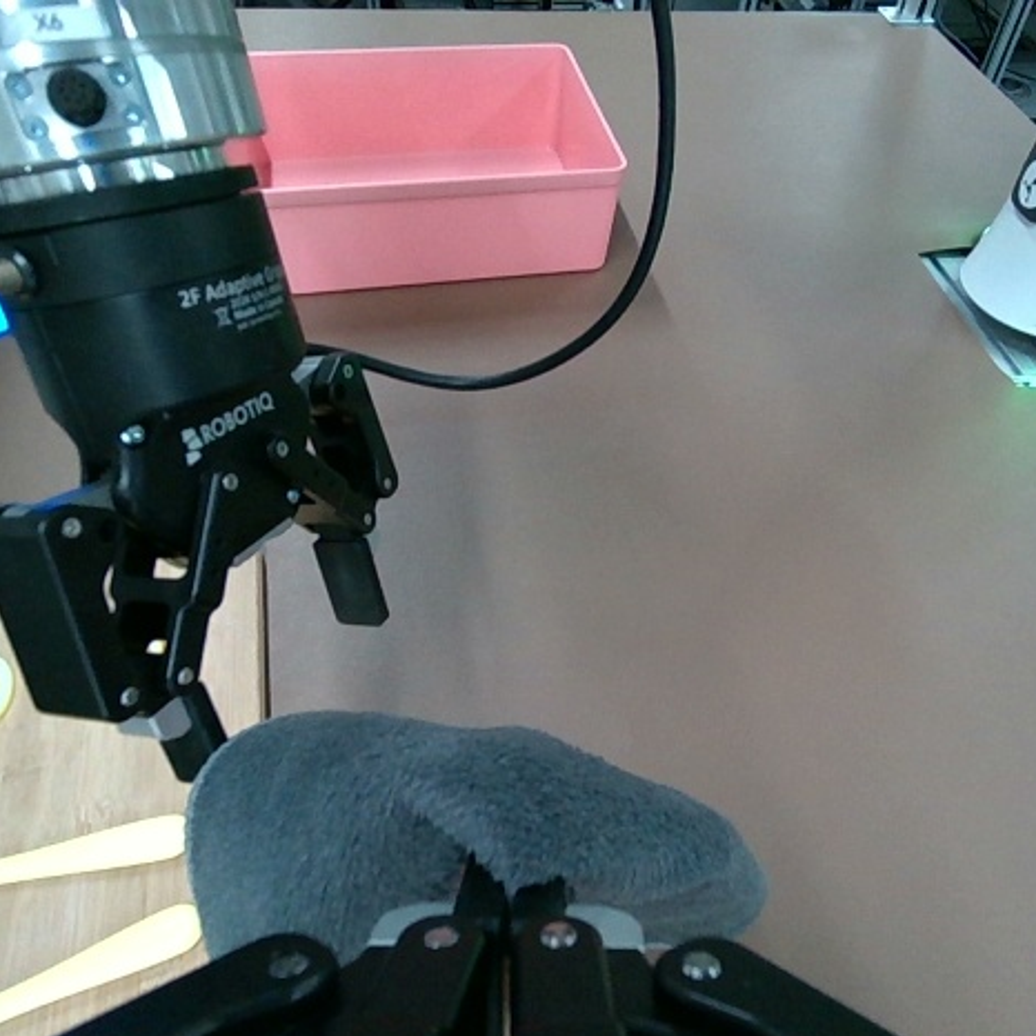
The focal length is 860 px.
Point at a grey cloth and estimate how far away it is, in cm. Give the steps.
Position in the image: (332, 821)
Opposite edges: (190, 844), (716, 815)
Apparent size = sqrt((716 - 190)^2 + (844 - 815)^2) = 527 px
Real size ≈ 10.1 cm
Distance from the camera = focal length * real size / apparent size = 860 * 10.1 / 527 = 16.5 cm
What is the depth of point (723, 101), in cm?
108.1
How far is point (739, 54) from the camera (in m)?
1.175
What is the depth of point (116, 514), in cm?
26.4
